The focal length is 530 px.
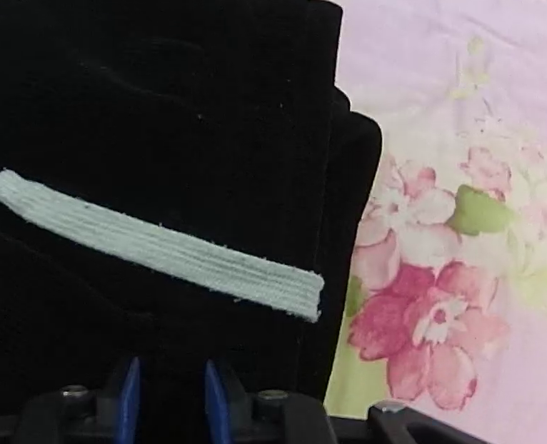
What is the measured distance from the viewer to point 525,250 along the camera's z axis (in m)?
0.245

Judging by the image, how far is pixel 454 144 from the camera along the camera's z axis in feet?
0.941

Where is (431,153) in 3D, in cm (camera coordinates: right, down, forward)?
(8.7, -3.7, 28.0)

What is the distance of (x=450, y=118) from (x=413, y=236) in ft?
0.319

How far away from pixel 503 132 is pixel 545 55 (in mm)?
124

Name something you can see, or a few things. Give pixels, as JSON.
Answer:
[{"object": "black pants", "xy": [51, 163]}, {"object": "pale drawstring", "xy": [151, 256]}]

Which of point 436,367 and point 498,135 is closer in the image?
point 436,367

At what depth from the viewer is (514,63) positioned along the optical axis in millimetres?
349

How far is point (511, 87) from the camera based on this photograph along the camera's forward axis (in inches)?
13.00

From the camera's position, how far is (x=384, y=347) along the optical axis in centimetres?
20.7

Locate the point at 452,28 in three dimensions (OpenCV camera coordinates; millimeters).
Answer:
(138, -143, 367)

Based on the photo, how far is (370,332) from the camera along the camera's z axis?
0.211 meters

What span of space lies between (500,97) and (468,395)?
0.205 m

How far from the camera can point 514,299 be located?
22.7 centimetres

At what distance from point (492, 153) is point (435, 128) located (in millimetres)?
36

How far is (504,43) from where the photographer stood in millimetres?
365

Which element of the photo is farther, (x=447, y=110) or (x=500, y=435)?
(x=447, y=110)
